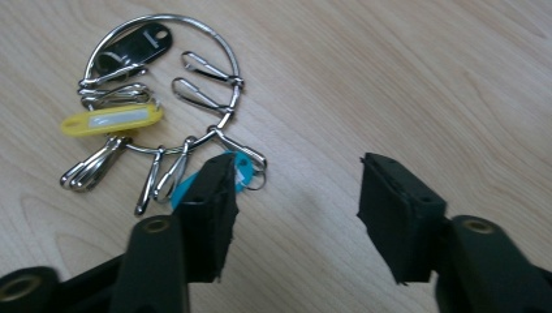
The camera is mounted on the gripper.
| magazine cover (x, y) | Can't see any magazine cover |
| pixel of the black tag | x=139, y=43 |
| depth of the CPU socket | Not in the image |
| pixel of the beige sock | Beige sock not visible |
